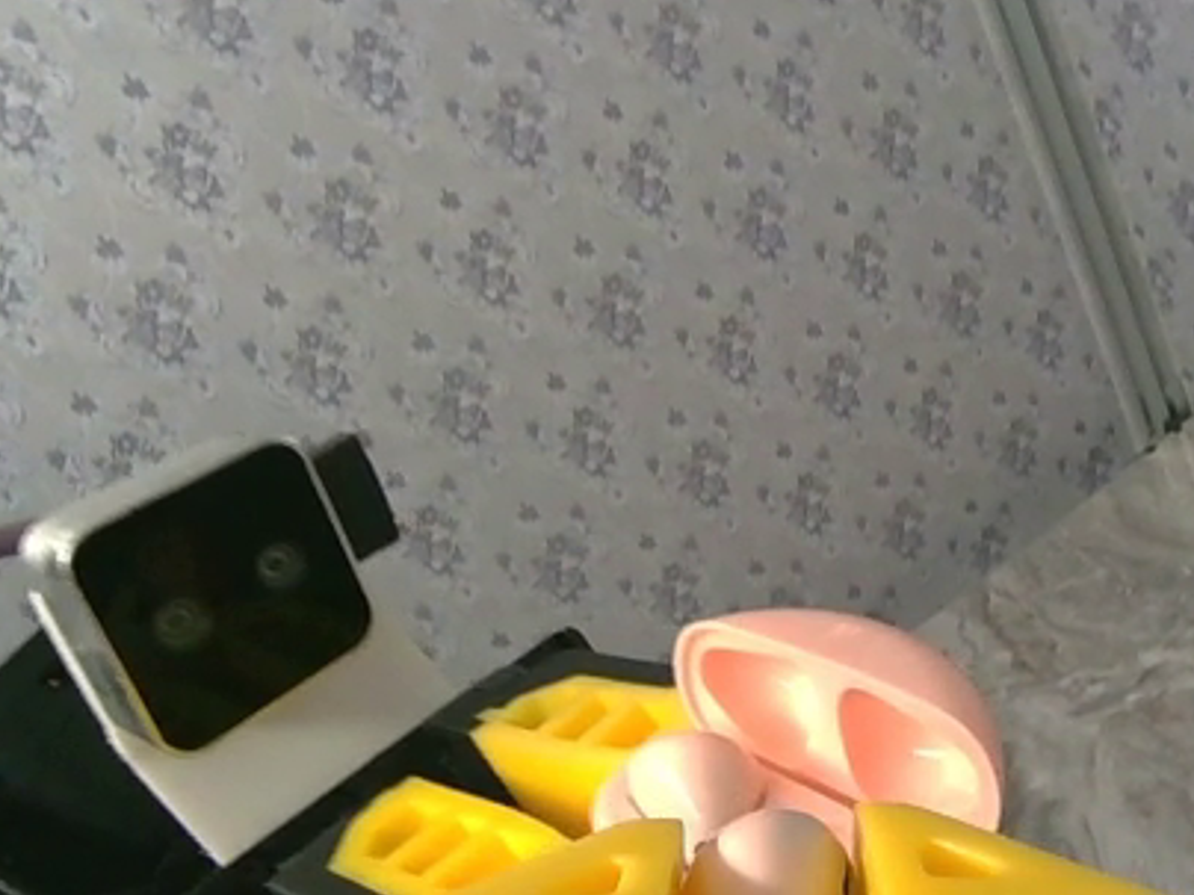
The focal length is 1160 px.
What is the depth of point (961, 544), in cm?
90.5
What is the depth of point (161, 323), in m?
0.64
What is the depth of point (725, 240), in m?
0.77
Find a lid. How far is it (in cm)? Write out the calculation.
Location: (849, 707)
Opposite edges: (826, 789), (858, 617)
Apparent size = √((858 − 826)² + (789 − 617)²) = 175 px
Actual size ≈ 2.1 cm
Distance = focal length × actual size ÷ apparent size = 1160 × 2.1 ÷ 175 = 13.9 cm
